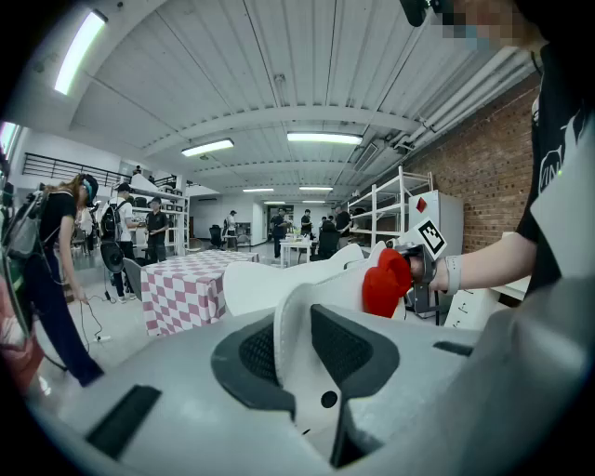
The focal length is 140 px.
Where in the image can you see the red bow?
[386,282]

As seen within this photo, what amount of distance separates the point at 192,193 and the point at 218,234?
2.18 m

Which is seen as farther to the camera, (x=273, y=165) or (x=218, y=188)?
(x=218, y=188)

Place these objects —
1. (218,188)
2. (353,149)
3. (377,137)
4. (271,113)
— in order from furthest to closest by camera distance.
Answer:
(218,188), (353,149), (377,137), (271,113)

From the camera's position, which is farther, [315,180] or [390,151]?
[315,180]

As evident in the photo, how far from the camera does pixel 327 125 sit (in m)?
2.10

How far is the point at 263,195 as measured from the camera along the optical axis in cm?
522.7

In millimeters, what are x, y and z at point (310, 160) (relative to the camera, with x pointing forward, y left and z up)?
(3542, -343, 2116)

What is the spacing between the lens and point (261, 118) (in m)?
1.73

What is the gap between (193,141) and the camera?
88.72 inches

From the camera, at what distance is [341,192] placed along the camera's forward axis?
16.741 ft

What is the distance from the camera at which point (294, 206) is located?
5.26 metres

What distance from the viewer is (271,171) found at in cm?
416.2

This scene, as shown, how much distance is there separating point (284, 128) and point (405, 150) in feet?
7.92

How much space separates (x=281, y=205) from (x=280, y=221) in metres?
1.50

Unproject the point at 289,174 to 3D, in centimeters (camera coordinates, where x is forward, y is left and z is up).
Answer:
(441.1, 29.3, 210.4)

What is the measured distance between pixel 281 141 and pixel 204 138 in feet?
5.42

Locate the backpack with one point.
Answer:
[112,223]

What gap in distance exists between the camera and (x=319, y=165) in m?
3.66

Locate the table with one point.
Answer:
[186, 284]
